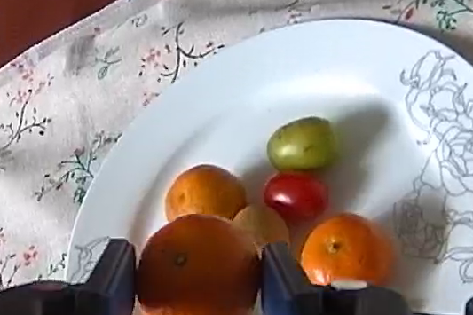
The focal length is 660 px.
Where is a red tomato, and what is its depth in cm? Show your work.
Location: (299, 194)
Endpoints: (263, 197), (327, 197)
Apparent span = 327 - 263 = 64 px
Real span ≈ 2.6 cm
Distance from the camera = focal length × real span / apparent span = 660 × 2.6 / 64 = 26.8 cm
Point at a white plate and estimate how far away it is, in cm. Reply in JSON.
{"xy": [432, 162], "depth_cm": 24.4}
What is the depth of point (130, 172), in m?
0.319
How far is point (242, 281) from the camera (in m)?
0.136
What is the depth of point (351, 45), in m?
0.290
